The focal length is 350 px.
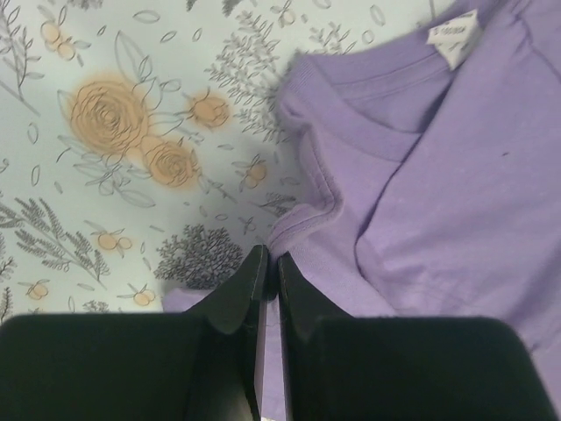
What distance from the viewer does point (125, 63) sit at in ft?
0.598

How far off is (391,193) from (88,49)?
19.0 centimetres

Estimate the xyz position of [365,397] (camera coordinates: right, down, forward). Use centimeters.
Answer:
(0.8, 1.6, 3.0)

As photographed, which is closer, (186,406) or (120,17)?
(186,406)

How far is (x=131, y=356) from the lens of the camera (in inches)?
1.21

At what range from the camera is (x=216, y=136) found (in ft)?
0.659

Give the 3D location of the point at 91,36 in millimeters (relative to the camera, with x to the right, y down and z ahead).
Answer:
(-94, -92, 176)

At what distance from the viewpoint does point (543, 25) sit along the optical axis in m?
0.184

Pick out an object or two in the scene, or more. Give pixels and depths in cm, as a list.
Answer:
- neck label (456, 36): 18.3 cm

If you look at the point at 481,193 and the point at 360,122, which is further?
the point at 481,193

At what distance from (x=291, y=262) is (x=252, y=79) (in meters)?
0.117

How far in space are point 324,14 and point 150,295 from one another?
205mm

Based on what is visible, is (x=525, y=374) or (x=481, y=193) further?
(x=481, y=193)

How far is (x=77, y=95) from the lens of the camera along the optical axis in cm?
18.6

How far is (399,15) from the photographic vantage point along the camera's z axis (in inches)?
7.29

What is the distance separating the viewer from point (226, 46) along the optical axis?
0.183 meters

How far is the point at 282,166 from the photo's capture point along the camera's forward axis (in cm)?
21.1

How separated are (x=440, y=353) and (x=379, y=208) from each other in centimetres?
19.5
